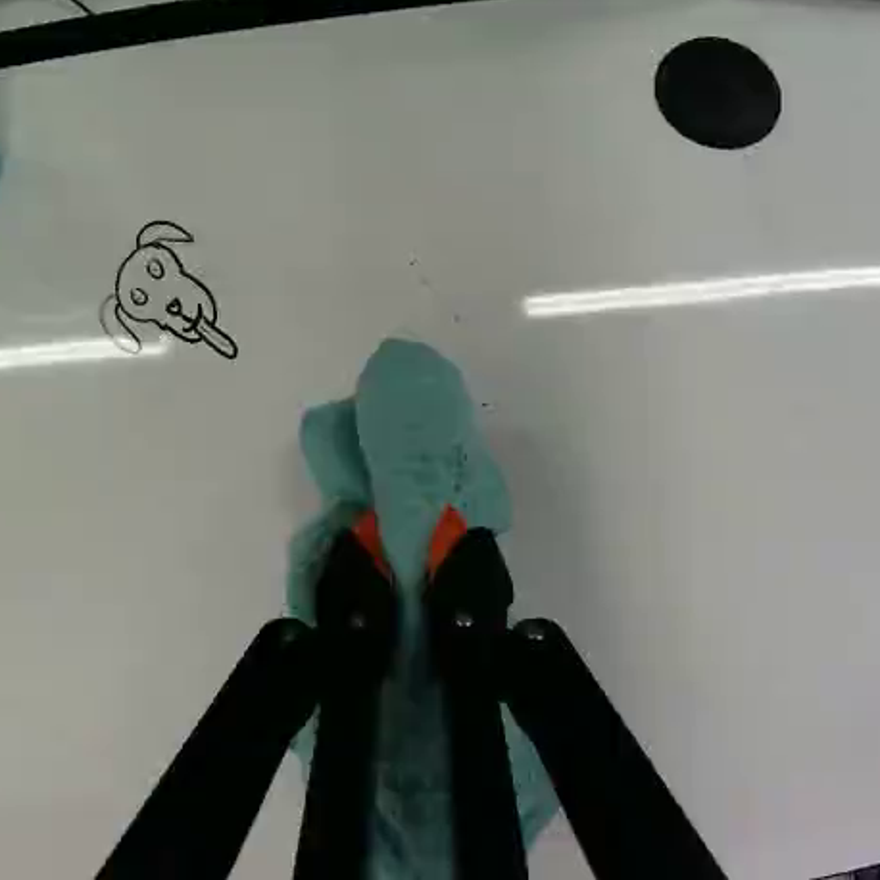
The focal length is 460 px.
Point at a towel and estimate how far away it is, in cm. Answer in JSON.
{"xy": [419, 429], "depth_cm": 16.6}
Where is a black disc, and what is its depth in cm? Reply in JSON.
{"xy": [719, 93], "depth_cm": 31.8}
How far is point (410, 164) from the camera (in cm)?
31.4
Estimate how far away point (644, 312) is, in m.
0.302
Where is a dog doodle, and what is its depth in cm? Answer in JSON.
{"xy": [166, 302], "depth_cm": 30.5}
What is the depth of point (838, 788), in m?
0.263
